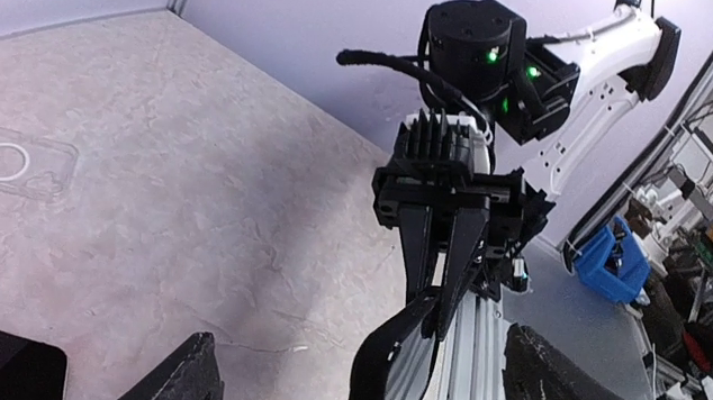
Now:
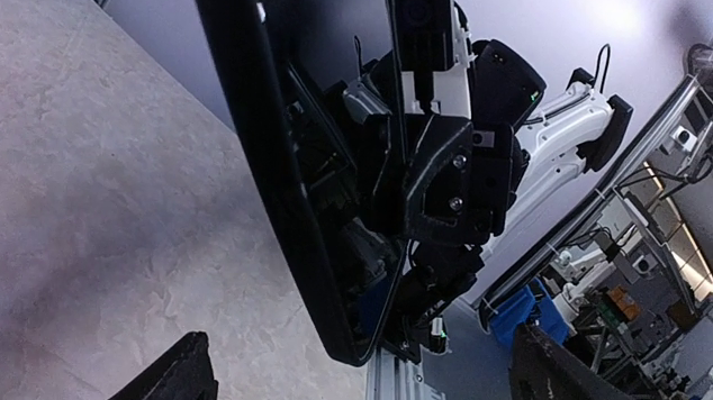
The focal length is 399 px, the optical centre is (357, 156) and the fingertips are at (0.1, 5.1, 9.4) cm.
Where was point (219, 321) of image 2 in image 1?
[318, 270]
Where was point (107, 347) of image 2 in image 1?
[226, 296]
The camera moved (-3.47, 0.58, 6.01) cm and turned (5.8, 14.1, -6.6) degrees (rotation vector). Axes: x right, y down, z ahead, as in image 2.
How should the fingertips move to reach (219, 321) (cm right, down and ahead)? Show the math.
In image 1: (318, 270)
Lens distortion: too large to triangulate
Estimated depth: about 30.9 cm
Right of the camera: about -11.8 cm
Down from the camera: about 14.2 cm
Offset = (right, down, depth) - fingertips = (-11.8, 14.2, 30.9) - (0.1, 5.1, 9.4) = (-11.9, 9.1, 21.5) cm
Between the fingers? no
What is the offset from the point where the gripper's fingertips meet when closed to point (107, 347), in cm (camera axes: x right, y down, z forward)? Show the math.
In image 1: (226, 296)
Lens distortion: too large to triangulate
Estimated depth: about 20.9 cm
Right of the camera: about -16.8 cm
Down from the camera: about 12.8 cm
Offset = (right, down, depth) - fingertips = (-16.8, 12.8, 20.9) - (0.1, 5.1, 9.4) = (-16.9, 7.7, 11.5) cm
Between the fingers? no
